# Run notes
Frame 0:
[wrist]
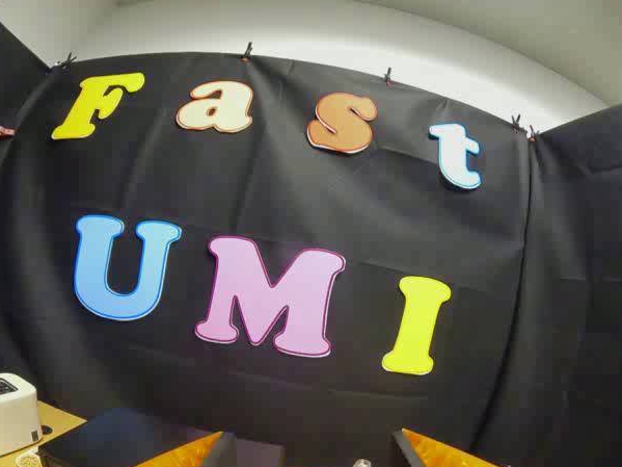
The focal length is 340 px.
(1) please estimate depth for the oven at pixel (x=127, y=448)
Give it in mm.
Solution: ~331 mm
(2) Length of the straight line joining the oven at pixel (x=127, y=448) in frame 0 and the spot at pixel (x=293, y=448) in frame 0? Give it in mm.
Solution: ~565 mm
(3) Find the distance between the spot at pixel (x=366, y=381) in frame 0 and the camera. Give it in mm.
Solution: ~805 mm
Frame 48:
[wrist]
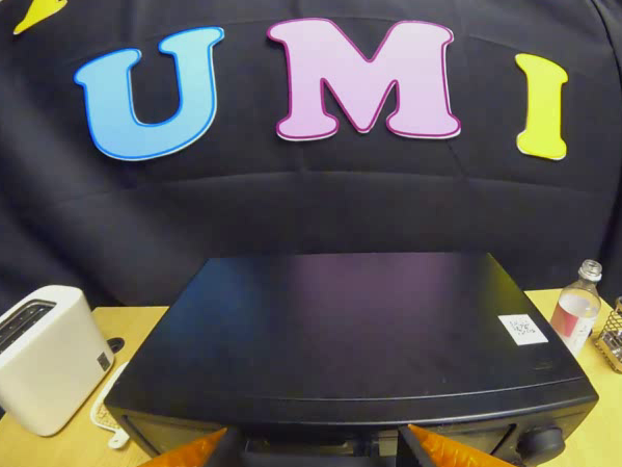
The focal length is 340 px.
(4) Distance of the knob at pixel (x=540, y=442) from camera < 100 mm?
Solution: no
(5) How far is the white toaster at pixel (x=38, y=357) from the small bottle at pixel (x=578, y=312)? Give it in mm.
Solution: ~677 mm
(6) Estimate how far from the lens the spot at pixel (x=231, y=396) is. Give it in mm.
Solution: ~172 mm
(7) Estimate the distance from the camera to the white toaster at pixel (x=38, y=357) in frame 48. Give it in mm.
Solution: ~295 mm
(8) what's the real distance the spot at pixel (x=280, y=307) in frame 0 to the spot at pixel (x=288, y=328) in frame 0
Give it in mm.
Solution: ~64 mm
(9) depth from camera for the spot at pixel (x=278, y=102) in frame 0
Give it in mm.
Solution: ~981 mm
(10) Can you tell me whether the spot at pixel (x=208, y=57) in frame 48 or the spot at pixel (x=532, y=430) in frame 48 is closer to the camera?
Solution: the spot at pixel (x=532, y=430) in frame 48
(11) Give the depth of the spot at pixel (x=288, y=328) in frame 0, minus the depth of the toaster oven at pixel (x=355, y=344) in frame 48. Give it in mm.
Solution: 615 mm
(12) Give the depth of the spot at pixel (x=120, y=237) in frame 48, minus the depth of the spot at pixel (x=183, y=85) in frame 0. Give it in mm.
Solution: -283 mm
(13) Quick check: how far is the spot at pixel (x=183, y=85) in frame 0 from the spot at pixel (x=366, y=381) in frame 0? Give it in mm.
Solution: ~1185 mm
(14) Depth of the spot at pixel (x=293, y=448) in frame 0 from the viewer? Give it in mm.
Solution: ~739 mm
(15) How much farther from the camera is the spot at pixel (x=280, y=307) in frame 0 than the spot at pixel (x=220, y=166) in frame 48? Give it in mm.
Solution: 181 mm
